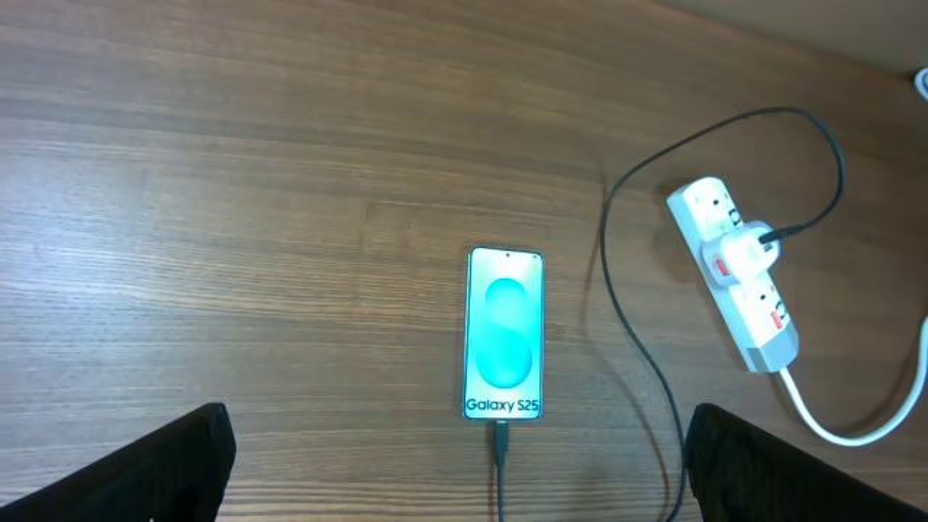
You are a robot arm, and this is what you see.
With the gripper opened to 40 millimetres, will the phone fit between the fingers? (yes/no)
No
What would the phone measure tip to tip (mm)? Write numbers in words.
One hundred forty-five millimetres
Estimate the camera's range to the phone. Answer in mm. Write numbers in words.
Four hundred eight millimetres
